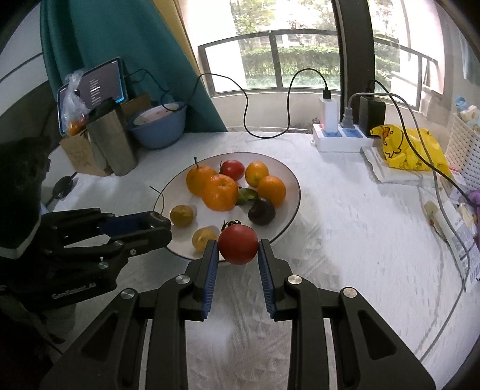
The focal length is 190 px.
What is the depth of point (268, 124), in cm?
180.2
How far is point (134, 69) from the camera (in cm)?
39.3
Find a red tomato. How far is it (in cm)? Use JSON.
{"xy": [238, 244], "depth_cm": 11.4}
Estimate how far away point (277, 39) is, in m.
1.22
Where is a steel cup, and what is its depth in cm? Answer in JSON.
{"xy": [112, 144], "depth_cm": 30.6}
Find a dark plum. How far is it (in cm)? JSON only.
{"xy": [262, 211], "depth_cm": 18.3}
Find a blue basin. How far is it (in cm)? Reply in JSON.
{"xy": [157, 126], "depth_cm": 35.0}
